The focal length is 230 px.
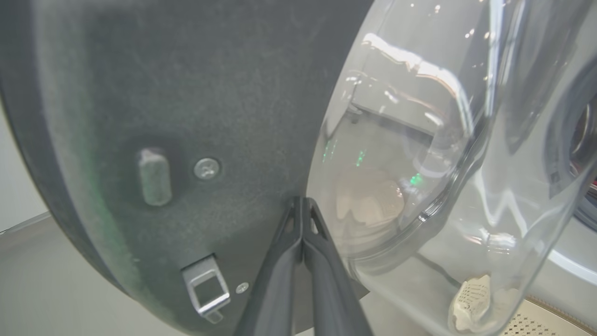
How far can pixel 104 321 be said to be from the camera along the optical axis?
1.217 feet

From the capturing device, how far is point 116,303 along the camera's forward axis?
0.395m

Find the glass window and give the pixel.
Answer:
(419,140)

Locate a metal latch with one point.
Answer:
(205,284)

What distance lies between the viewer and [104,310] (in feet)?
1.259

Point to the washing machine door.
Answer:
(140,93)

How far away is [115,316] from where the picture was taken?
380 mm
